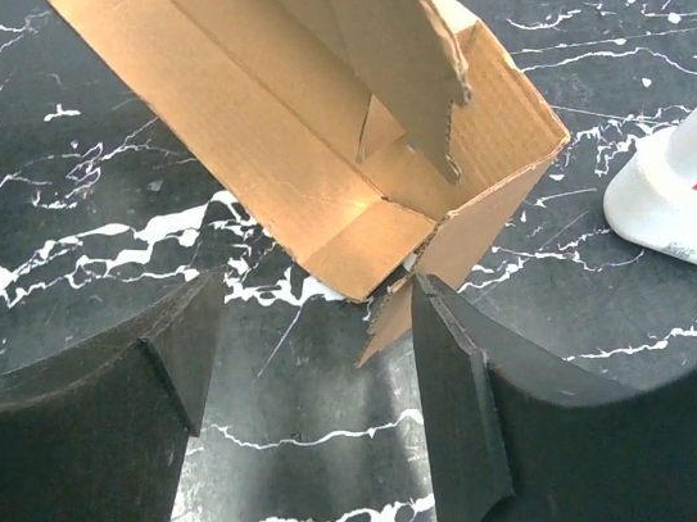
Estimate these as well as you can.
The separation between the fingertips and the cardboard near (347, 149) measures four inches.
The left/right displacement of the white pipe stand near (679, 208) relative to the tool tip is five inches right.
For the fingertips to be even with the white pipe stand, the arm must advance two inches.
